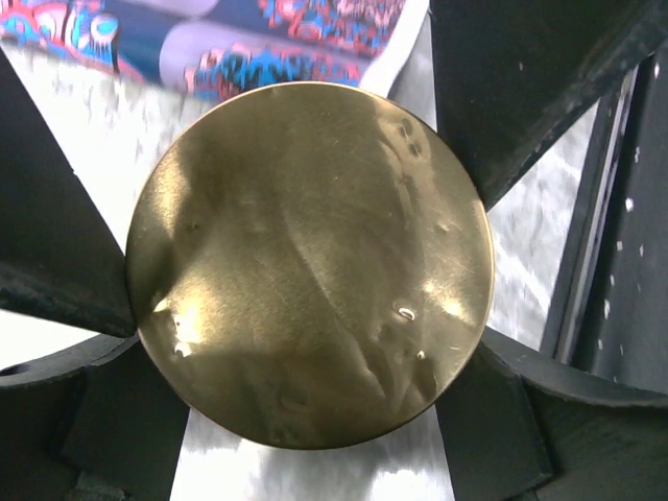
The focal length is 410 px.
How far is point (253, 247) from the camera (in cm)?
8.8
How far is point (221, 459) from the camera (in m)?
0.147
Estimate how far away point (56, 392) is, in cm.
6.8
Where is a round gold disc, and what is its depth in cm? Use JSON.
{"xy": [311, 261], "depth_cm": 8.8}
